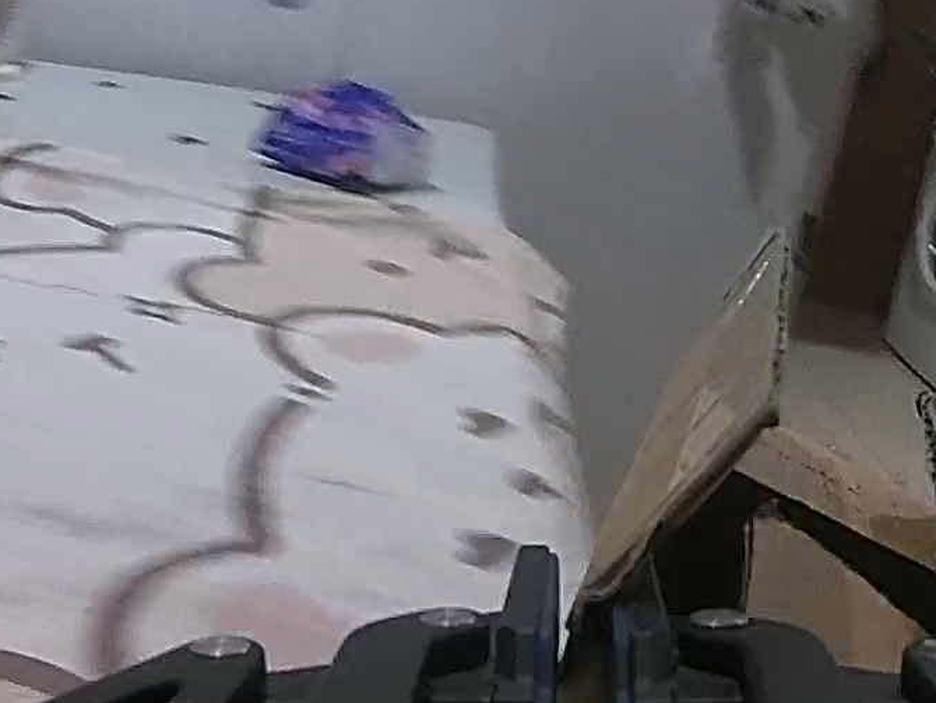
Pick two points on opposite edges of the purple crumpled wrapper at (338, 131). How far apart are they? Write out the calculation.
Actual span ≈ 13.3 cm
Endpoints: (273, 113), (429, 158)
Span in pixels = √((429 - 273)² + (158 - 113)²) = 162 px
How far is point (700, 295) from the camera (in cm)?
131.5
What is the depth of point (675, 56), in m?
1.207
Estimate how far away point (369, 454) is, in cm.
39.1
